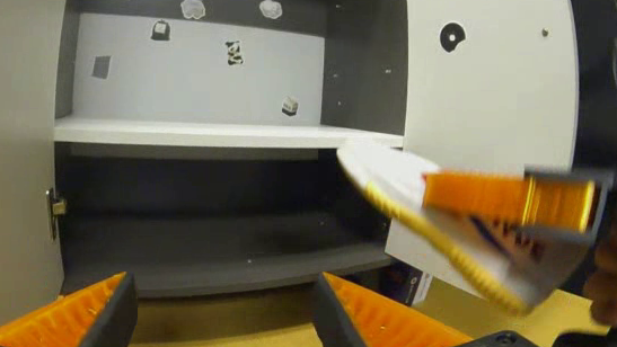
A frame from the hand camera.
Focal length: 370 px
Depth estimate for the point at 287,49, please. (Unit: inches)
25.0in or so.
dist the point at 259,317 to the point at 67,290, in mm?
About 291mm, straight-line.
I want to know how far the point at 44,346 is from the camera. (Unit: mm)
About 78mm.
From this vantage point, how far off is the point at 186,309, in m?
Its depth is about 0.487m.
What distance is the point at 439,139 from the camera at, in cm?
It's 43.4cm away.
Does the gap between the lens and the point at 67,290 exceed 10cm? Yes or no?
yes
